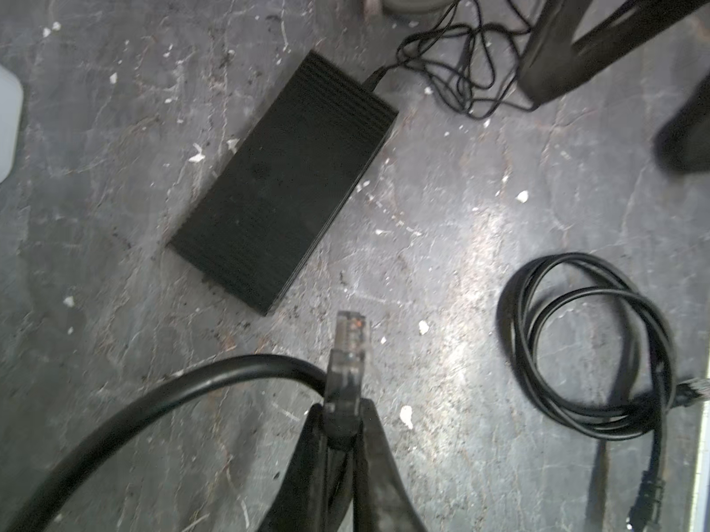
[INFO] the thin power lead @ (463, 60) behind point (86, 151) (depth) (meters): 0.037
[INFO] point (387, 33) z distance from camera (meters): 0.213
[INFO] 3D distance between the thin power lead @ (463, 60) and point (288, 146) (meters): 0.149
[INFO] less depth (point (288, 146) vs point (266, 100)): point (288, 146)
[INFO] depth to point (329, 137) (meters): 0.174
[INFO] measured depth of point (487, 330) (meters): 0.203
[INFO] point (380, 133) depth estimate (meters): 0.177
